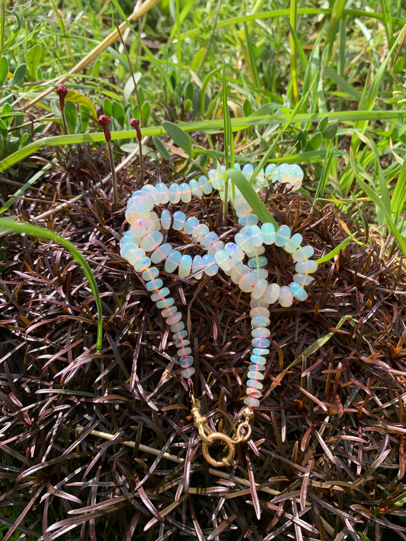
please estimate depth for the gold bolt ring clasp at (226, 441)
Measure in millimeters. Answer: 211
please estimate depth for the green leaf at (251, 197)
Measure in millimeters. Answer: 238
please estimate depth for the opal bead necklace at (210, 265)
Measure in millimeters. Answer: 239
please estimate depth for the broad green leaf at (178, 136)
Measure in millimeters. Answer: 263
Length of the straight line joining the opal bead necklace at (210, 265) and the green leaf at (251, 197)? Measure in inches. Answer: 1.3
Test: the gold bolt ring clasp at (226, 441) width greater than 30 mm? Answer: no
